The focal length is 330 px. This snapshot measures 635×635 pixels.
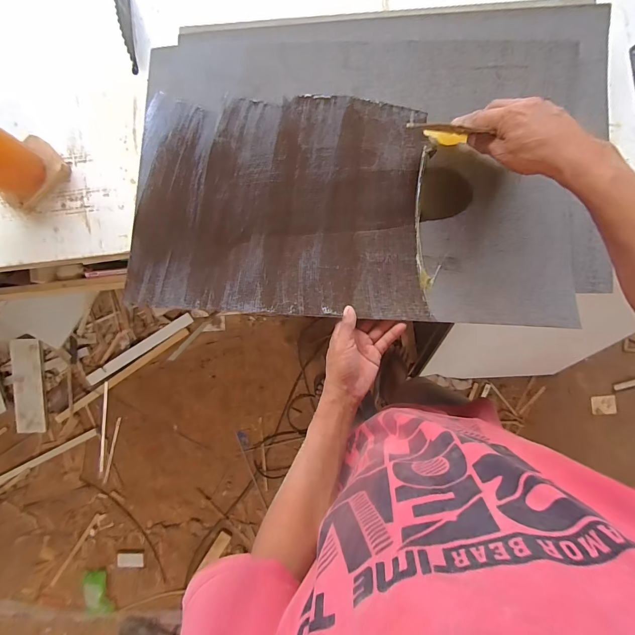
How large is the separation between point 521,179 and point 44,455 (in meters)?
1.768

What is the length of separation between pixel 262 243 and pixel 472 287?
0.298 m

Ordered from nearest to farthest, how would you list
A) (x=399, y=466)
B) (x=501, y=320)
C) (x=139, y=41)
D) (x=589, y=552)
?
1. (x=589, y=552)
2. (x=399, y=466)
3. (x=501, y=320)
4. (x=139, y=41)

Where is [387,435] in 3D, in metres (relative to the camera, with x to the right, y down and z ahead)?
(0.086, 0.147, 0.411)

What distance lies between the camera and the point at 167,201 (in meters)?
0.489

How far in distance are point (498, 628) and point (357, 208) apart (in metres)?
0.440

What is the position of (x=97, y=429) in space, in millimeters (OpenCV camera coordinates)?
(-870, 442, 1312)

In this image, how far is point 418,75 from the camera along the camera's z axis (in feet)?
1.551

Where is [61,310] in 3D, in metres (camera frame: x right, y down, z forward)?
(-0.972, -0.028, 1.259)

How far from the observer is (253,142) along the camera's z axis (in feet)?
1.597

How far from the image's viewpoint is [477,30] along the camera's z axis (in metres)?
0.467

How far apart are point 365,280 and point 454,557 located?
1.065 feet

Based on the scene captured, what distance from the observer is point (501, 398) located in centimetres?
126.3

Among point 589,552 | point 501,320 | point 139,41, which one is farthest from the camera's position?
point 139,41

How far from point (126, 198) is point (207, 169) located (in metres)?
0.161

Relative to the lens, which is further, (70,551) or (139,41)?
(70,551)

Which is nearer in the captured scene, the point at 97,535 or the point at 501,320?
the point at 501,320

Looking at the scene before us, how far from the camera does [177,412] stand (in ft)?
4.245

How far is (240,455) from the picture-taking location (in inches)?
51.22

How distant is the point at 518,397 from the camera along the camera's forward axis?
4.183 ft

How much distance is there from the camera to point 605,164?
11.71 inches

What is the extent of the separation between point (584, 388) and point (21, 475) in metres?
2.181

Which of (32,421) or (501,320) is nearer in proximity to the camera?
(501,320)
